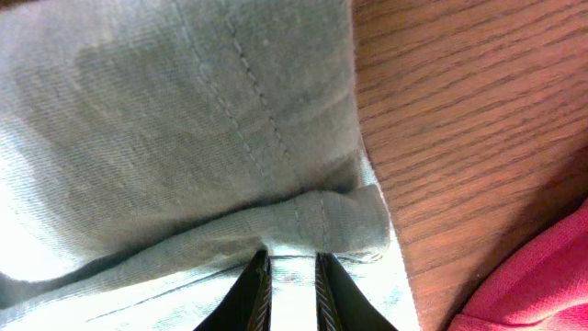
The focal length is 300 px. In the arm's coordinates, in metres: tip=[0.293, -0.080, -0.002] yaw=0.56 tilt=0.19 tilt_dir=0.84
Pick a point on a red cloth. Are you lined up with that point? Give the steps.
Red cloth: at (531, 297)
Spot straight below the gripper: (288, 266)
Error right in the picture ≈ 0.091 m
Error up in the picture ≈ -0.019 m
Picture right, in the arm's axes = (cos(yaw), sin(yaw)) = (cos(0.56), sin(0.56)) = (0.847, 0.531)
Picture up, in the arm's axes = (-sin(yaw), cos(yaw)) = (-0.531, 0.847)
Move = error right × picture right + error up × picture up = 0.091 × (0.847, 0.531) + (-0.019) × (-0.531, 0.847) = (0.087, 0.032) m
Target = tip + move = (0.293, -0.080) + (0.087, 0.032) = (0.380, -0.048) m
Distance to move = √(0.087² + 0.032²) = 0.093 m
Lined up (within 0.02 m)? 0.093 ≥ 0.02, so no
